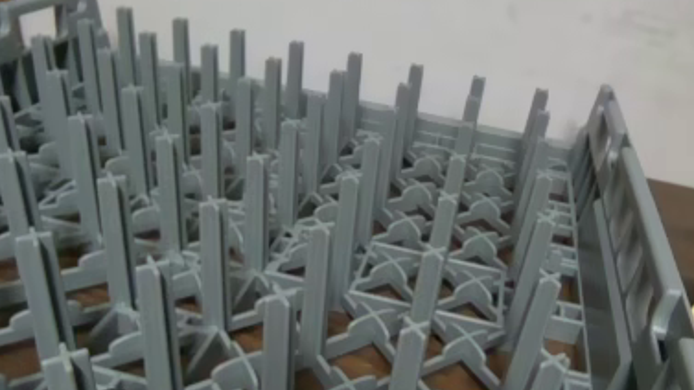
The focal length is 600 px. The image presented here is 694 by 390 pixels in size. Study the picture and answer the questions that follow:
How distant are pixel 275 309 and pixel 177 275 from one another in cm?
13.7

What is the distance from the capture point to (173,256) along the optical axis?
364 mm

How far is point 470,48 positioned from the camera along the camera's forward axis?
0.568m

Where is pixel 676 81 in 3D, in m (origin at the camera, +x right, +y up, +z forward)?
(0.303, 0.105, 0.525)

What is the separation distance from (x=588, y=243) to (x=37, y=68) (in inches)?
17.59

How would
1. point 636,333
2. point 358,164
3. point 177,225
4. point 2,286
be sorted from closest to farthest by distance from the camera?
1. point 636,333
2. point 2,286
3. point 177,225
4. point 358,164

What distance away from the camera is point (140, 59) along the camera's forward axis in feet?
1.793

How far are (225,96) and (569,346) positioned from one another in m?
0.362

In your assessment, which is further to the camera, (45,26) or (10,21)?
(45,26)

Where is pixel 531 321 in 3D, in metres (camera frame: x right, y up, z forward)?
(0.087, -0.059, 0.272)

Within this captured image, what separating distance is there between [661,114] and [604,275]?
280 millimetres

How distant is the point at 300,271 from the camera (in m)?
0.381

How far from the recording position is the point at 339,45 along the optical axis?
60.4cm

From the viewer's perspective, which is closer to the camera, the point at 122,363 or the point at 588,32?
the point at 122,363

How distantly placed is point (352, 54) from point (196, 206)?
213 millimetres

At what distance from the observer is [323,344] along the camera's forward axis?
0.310m

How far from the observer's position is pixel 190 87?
0.559m

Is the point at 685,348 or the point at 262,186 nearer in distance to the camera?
the point at 685,348

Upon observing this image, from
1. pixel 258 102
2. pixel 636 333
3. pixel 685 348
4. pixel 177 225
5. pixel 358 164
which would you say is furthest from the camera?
pixel 258 102

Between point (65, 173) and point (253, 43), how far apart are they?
10.16 inches

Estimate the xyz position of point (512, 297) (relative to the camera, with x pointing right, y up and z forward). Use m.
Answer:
(0.101, -0.062, 0.353)

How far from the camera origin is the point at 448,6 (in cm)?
55.7

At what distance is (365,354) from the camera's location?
1.072 ft
